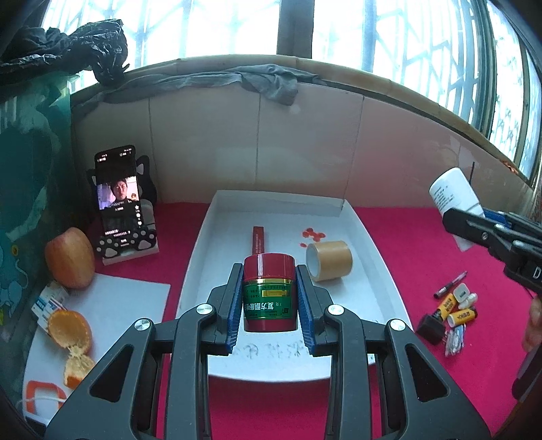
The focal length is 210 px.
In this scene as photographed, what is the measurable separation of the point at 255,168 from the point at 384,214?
1.038 feet

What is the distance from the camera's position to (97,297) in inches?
7.97

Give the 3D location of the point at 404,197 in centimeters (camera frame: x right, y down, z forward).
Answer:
(35.8, -6.5, 46.1)

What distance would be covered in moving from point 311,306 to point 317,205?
1.085 ft

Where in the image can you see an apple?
(69, 257)

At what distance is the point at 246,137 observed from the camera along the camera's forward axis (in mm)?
344

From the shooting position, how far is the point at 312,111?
12.89 inches

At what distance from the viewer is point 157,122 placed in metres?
0.30

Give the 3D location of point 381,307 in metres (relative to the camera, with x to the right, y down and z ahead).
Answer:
(0.154, 0.115, 0.236)

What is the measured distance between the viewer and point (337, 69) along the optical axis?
1.013 ft

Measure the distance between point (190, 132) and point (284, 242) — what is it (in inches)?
9.80

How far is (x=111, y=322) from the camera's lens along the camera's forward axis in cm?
18.2

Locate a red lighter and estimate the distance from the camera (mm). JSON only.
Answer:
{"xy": [258, 239], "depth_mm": 317}

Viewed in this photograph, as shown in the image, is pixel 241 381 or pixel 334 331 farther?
pixel 241 381

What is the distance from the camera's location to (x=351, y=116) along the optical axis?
0.34 metres

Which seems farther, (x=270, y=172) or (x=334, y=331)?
(x=270, y=172)

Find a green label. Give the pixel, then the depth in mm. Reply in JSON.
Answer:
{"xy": [268, 293], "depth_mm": 97}

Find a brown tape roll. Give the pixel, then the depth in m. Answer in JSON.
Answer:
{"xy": [330, 261], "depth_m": 0.250}

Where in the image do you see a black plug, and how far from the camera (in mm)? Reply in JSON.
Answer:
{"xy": [431, 329], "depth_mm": 184}

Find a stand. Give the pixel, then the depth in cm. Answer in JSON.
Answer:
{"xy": [149, 216], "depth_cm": 31.8}

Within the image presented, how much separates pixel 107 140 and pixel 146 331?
407 mm

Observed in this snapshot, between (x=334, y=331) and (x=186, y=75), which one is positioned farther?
(x=186, y=75)

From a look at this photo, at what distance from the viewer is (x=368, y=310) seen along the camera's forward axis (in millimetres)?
238
